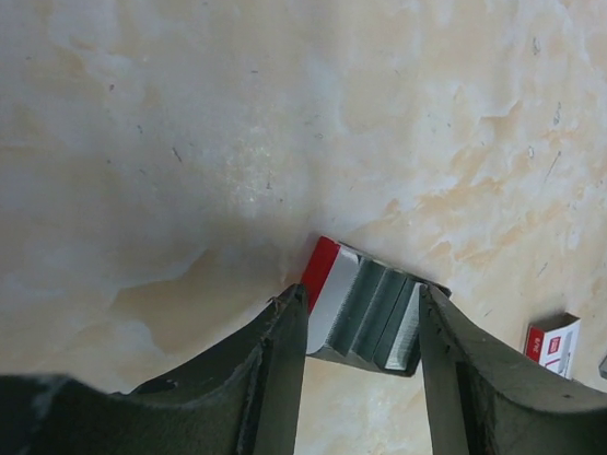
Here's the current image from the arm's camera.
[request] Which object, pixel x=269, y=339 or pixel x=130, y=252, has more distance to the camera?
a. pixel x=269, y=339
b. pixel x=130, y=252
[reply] b
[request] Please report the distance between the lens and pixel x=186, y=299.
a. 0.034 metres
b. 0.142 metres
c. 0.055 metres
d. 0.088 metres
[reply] b
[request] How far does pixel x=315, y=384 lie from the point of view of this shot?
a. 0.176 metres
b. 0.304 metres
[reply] a
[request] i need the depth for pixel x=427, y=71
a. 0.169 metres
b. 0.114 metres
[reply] a
